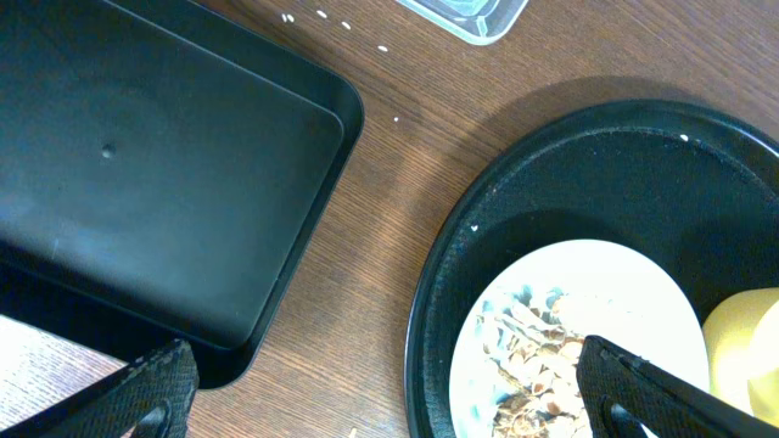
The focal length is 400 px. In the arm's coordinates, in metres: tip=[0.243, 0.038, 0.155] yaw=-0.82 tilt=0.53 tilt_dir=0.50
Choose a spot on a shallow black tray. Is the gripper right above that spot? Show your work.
Shallow black tray: at (604, 178)
Spot straight below the gripper: (351, 285)
Gap right in the picture: about 0.183 m
Gap up in the picture: about 0.078 m
Picture right, in the arm's axes = (cos(yaw), sin(yaw)) = (cos(-0.82), sin(-0.82)) = (0.682, -0.731)
Picture up, in the arm's axes = (-sin(yaw), cos(yaw)) = (0.731, 0.682)
Move = gap right * picture right + gap up * picture up = 0.183 * (0.682, -0.731) + 0.078 * (0.731, 0.682) = (0.182, -0.081) m
Target = tip + move = (0.243, 0.038) + (0.182, -0.081) = (0.425, -0.043) m
Distance to move = sqrt(0.182^2 + (-0.081)^2) = 0.199 m
Lined up (within 0.02 m)? 0.199 >= 0.02, so no
